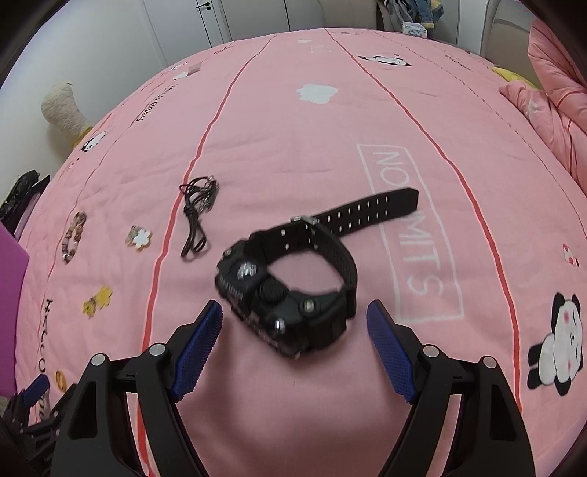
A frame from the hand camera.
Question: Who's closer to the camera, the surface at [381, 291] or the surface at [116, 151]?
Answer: surface at [381, 291]

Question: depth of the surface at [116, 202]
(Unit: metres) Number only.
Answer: 0.200

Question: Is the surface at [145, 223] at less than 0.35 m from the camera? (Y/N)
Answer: Y.

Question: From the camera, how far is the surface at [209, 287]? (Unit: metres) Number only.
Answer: 0.133

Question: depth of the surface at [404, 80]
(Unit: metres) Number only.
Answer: 0.276

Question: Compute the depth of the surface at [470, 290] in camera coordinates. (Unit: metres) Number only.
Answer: 0.108

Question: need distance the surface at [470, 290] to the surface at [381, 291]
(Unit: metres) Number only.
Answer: 0.063

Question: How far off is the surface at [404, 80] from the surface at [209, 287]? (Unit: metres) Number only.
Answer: 0.430

